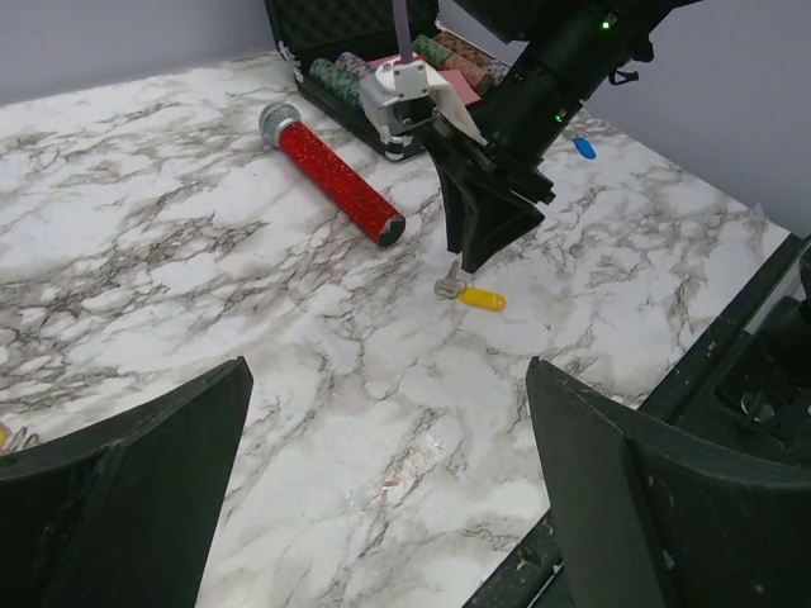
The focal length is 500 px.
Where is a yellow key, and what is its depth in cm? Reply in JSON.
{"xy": [479, 298], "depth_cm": 48.9}
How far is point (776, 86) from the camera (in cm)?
63.6
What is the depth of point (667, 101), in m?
0.733
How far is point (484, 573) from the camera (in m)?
0.335
